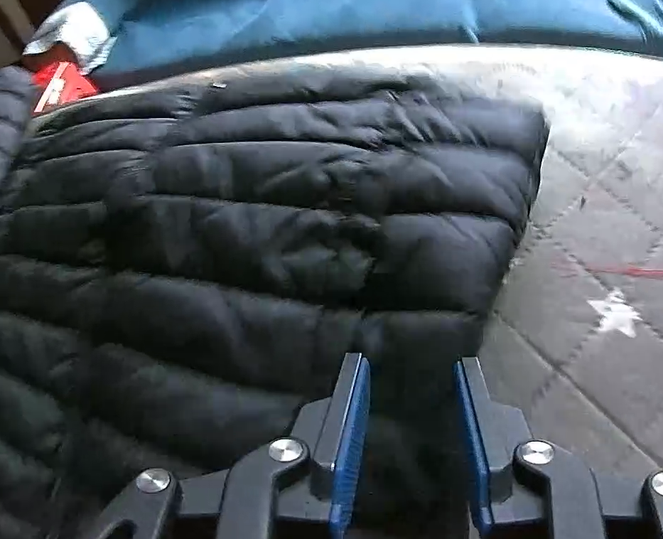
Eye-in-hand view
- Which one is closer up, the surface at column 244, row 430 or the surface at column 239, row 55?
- The surface at column 244, row 430.
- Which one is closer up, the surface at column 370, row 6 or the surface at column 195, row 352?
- The surface at column 195, row 352.
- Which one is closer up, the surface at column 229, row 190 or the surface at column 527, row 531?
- The surface at column 527, row 531.
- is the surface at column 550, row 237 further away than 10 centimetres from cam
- Yep.
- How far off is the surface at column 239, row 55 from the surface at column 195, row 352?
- About 87.6 centimetres.
